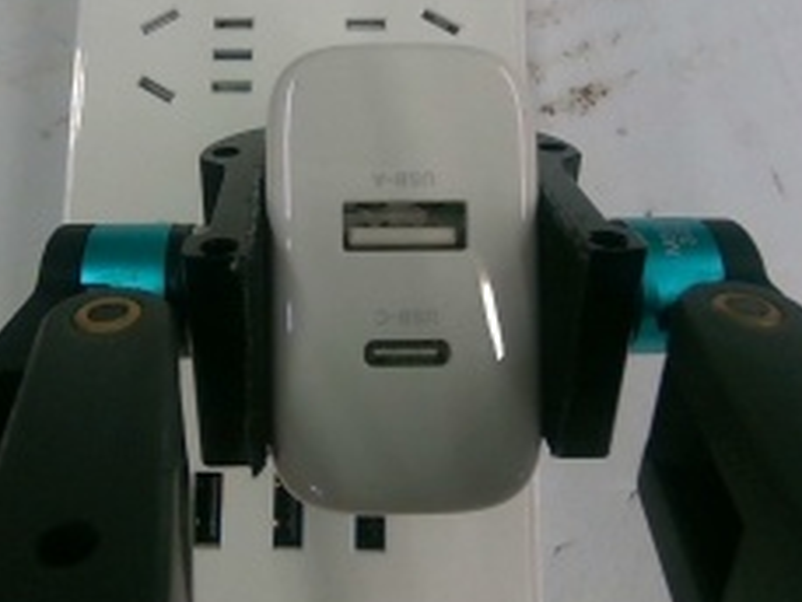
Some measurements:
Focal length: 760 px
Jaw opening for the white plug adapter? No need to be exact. 0.03 m
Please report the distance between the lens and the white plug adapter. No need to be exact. 0.10 m
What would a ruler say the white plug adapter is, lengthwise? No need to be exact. 0.06 m
